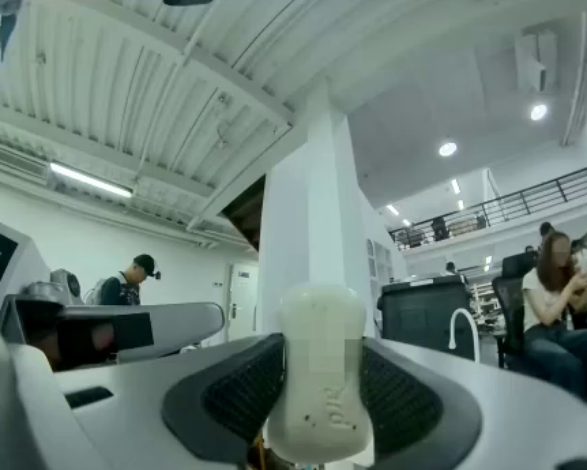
distance camera to pixel (318,259) = 38.3in.
the white pillar seen at (315,222) vs pixel (275,67) farther = Pixel (275,67).
depth of pixel (316,211) = 42.0in.
camera range to pixel (319,259) = 38.0in.
pixel (189,202) depth from viewpoint = 122.3in.
pixel (262,128) z-depth = 73.5in.
pixel (300,48) depth estimate = 46.5in.
distance the white pillar seen at (315,222) to pixel (300,48) = 50.1in.
